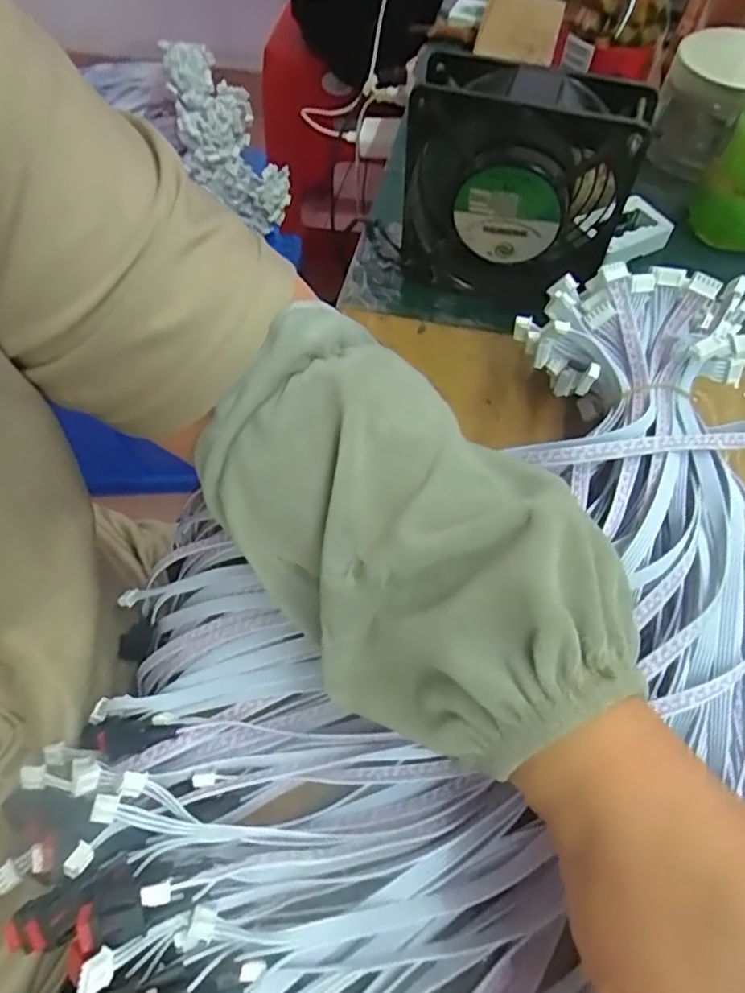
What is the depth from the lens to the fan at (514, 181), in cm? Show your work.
Edge pixels: (558, 68), (513, 312)
Actual span parallel to the image plane ≈ 14.5 cm
Apparent span = √((558 − 513)² + (312 − 68)²) = 248 px
Focal length ≈ 610 px
Distance from the camera = focal length × actual span / apparent span = 610 × 14.5 / 248 = 35.7 cm
